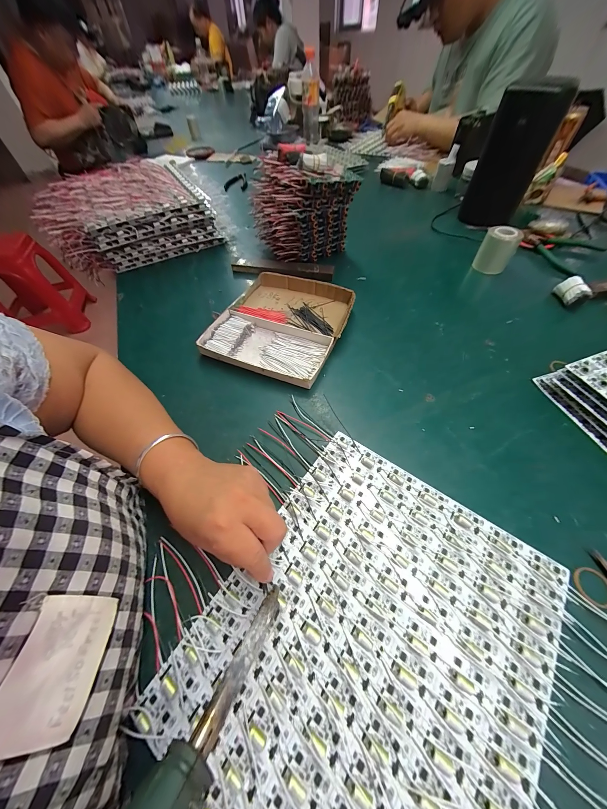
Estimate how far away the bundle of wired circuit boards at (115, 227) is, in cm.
60.0
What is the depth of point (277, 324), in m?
0.411
